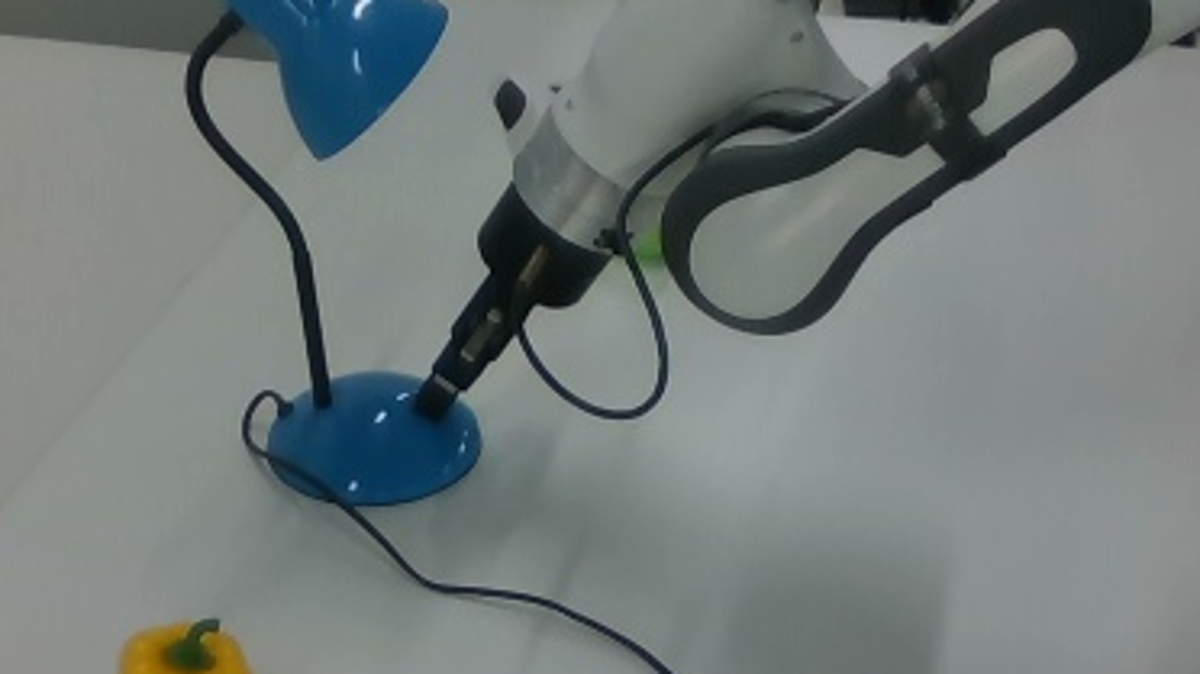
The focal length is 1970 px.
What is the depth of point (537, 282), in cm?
114.2
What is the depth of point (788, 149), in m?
0.972
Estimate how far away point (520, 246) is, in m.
1.133
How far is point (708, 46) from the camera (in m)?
1.020
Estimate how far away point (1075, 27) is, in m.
0.902
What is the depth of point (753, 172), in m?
0.975
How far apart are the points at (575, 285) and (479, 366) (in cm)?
7.4
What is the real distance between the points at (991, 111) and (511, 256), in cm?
30.6
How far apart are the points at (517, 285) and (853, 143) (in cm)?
25.2
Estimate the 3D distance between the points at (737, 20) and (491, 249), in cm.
20.9
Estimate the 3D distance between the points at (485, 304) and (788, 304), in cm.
22.3
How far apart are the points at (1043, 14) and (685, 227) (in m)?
0.198
